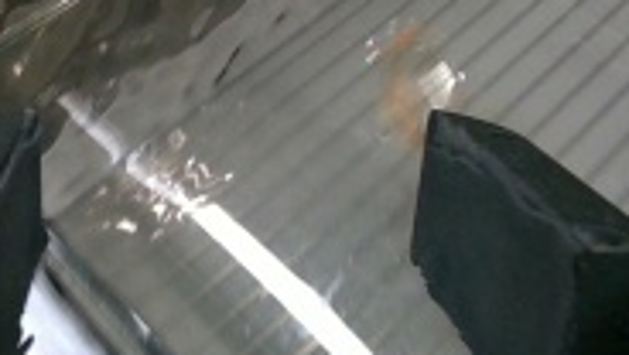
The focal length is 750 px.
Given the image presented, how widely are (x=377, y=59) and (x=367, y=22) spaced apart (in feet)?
0.06

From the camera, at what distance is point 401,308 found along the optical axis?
214 millimetres

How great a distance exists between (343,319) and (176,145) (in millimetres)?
74

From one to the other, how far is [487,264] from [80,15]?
119mm

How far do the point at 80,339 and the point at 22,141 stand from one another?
125 millimetres

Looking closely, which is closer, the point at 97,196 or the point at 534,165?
the point at 534,165

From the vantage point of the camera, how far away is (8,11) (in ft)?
0.56

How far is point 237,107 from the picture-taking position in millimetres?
244

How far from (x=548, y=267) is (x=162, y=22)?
144 mm

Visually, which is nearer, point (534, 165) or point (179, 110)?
point (534, 165)

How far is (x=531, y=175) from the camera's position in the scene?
0.292ft

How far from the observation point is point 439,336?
0.693 feet

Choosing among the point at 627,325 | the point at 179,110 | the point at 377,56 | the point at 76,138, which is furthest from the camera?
the point at 377,56

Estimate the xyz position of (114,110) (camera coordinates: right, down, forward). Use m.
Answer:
(-0.058, -0.019, 0.210)

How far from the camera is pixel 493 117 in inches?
9.83

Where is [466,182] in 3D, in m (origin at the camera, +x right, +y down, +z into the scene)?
(0.018, 0.000, 0.095)

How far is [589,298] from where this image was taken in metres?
0.08

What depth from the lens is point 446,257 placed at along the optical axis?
0.331 feet

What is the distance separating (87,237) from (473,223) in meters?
0.15

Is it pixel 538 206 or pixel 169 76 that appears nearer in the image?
pixel 538 206

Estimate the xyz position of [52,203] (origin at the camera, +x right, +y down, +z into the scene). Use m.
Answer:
(-0.079, 0.008, 0.217)

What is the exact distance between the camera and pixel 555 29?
27.1 cm

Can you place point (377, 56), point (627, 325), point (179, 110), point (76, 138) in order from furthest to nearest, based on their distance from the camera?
point (377, 56), point (179, 110), point (76, 138), point (627, 325)
